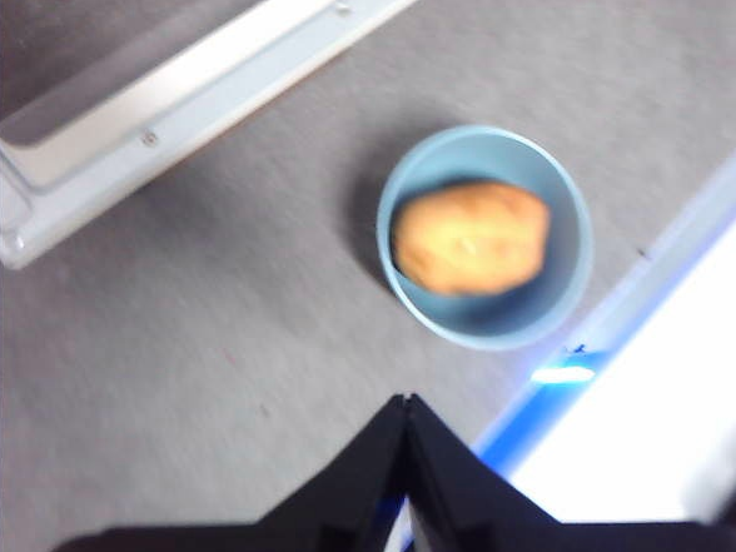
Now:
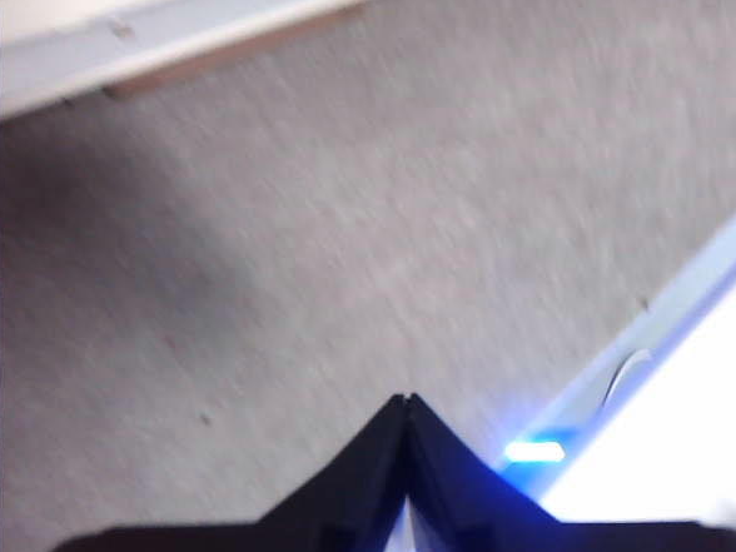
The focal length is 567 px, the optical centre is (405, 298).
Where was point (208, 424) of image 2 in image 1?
[267, 414]
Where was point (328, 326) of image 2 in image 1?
[351, 324]
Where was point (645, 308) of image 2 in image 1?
[644, 256]
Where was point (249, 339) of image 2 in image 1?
[289, 346]
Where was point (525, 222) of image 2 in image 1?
hidden
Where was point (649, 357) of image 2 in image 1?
[652, 303]
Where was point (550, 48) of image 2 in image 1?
[528, 24]
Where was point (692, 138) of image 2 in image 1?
[689, 79]
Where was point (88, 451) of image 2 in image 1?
[185, 445]
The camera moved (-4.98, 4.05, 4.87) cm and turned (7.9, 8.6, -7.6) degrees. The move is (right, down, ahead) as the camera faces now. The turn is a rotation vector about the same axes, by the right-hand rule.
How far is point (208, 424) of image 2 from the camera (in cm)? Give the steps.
Same point in image 1: (267, 414)
Lens distortion: small
Corrected for the turn = (267, 414) rotated by (-7.9, -8.6, 7.6) degrees = (144, 479)
Parallax in x = 144 - 208 = -64 px
Pixels from centre = 144 - 405 = -261 px
Depth = (focal length × move right - pixels from centre × move ahead) / parallax = (567 × (-4.98) - (-261) × 4.87) / (-64) = (-2823.66 - (-1271.07)) / (-64) = -1552.59 / (-64) = 24.3 cm
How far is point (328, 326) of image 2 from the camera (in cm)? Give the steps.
Same point in image 1: (351, 324)
Lens distortion: small
Corrected for the turn = (351, 324) rotated by (-7.9, -8.6, 7.6) degrees = (253, 391)
Parallax in x = 253 - 328 = -75 px
Pixels from centre = 253 - 405 = -152 px
Depth = (focal length × move right - pixels from centre × move ahead) / parallax = (567 × (-4.98) - (-152) × 4.87) / (-75) = (-2823.66 - (-740.24)) / (-75) = -2083.42 / (-75) = 27.8 cm
